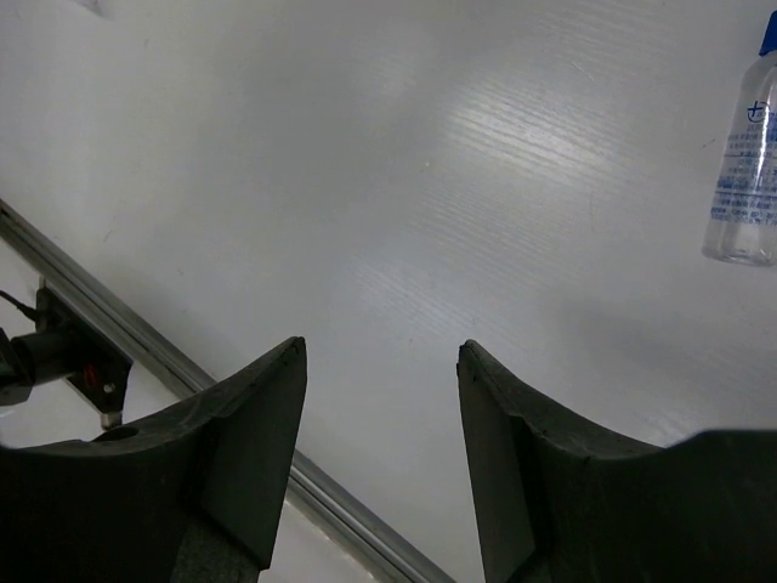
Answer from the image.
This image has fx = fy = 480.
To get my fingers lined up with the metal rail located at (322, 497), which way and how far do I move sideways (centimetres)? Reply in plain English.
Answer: The left/right displacement of the metal rail located at (322, 497) relative to the tool tip is 6 cm to the left.
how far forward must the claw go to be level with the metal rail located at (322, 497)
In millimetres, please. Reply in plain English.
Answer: The approach-axis offset between the TCP and the metal rail located at (322, 497) is 48 mm.
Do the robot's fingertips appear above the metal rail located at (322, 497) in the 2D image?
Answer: Yes.
